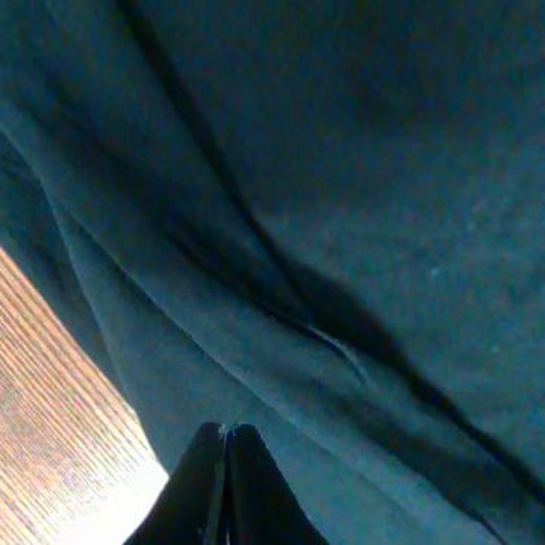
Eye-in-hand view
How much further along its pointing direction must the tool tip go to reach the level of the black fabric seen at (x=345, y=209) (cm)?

It's 7.2 centimeters.

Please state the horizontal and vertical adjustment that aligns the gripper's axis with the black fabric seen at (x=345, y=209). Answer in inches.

Go 1.4 inches to the right and 1.0 inches up.

